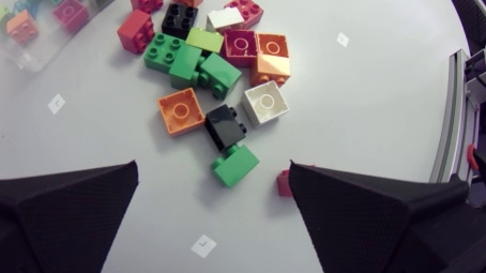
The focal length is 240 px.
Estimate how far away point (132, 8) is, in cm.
24.5
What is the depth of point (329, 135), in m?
0.23
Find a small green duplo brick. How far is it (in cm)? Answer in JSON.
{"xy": [207, 40], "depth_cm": 21.3}
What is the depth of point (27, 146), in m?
0.20
